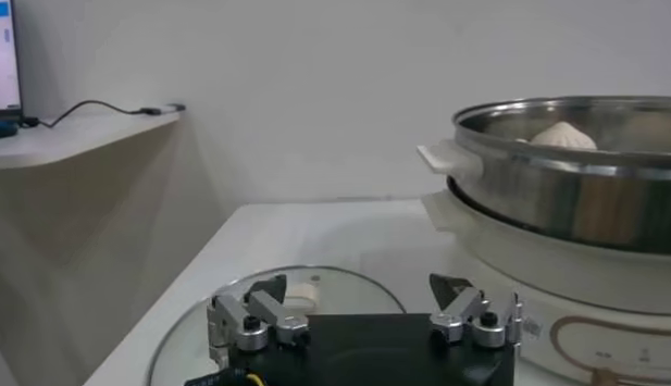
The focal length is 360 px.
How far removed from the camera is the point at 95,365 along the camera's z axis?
0.994 metres

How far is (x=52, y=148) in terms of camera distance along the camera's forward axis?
1.481 feet

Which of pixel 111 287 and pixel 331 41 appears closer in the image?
pixel 331 41

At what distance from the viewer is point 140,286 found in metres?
0.883

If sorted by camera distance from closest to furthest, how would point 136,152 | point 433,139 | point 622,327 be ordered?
1. point 622,327
2. point 433,139
3. point 136,152

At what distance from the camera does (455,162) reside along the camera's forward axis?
0.328m

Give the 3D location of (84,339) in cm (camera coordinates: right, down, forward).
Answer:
(-68.0, 39.7, 96.3)

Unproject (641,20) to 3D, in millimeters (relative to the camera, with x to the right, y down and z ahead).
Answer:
(518, -293, 596)

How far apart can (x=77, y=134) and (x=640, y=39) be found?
0.937 metres

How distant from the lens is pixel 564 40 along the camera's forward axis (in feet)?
2.030

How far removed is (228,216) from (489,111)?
0.580m

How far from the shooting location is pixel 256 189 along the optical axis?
775mm

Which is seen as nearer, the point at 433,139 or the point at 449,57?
the point at 449,57

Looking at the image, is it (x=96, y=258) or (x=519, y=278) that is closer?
(x=519, y=278)

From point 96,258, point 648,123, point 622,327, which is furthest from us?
point 96,258

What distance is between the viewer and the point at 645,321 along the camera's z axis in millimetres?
265

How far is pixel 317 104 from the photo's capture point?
0.703 metres

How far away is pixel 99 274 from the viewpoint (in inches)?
34.66

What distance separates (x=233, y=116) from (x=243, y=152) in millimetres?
75

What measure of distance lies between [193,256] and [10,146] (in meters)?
0.429

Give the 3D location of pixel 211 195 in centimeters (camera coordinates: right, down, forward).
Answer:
(-27.2, 0.5, 78.8)

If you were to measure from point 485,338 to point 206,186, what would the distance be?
0.723 m

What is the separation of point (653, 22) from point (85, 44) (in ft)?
3.402
